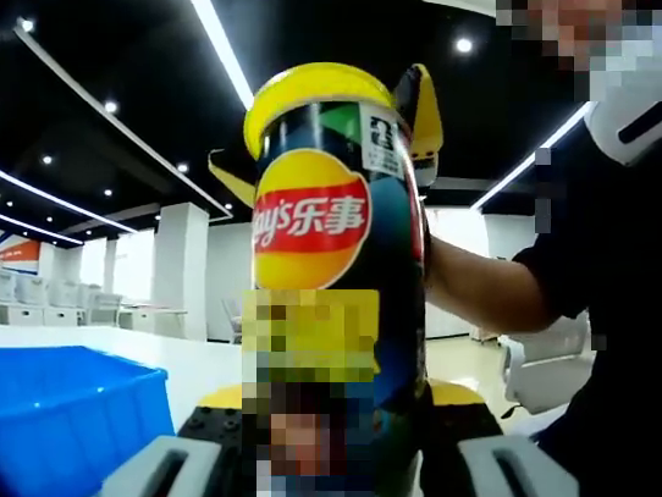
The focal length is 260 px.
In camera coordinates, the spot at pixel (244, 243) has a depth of 4.84 meters.
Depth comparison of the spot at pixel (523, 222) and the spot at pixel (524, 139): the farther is the spot at pixel (523, 222).
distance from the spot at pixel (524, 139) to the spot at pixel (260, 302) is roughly 4.07 meters
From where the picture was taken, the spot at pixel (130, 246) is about 4.63 meters away.
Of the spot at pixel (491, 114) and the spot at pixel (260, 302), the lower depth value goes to the spot at pixel (260, 302).
